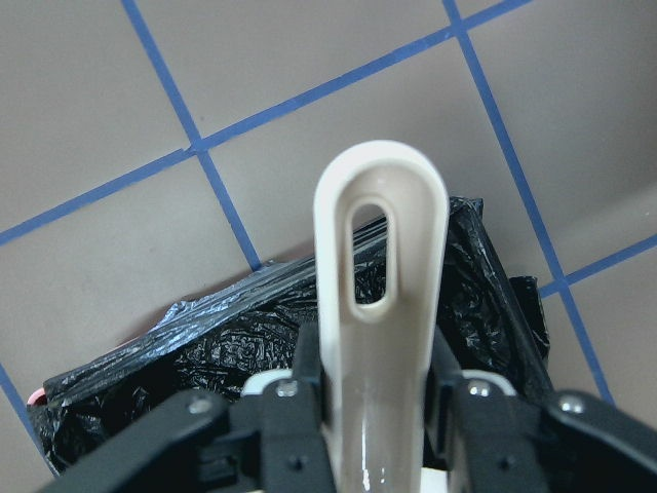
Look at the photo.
Looking through the camera, the spot at (99,140) is about 40 centimetres away.
As the crow flies, the spot at (99,140) to the spot at (324,359) is 35 centimetres.
The depth at the spot at (324,359) is 13 centimetres.
Along the camera's viewing axis, the spot at (225,291) is 38 centimetres out.
Of the spot at (601,185) and the spot at (67,388), the more remote from the camera is the spot at (601,185).
Of the spot at (392,239) and the spot at (90,133), the one in front from the camera's view is the spot at (392,239).
Measured in 3D, the distance from the spot at (601,185) to the spot at (225,291) is 33 centimetres.
Going straight from the spot at (67,388) to the spot at (90,133) covers 21 centimetres.
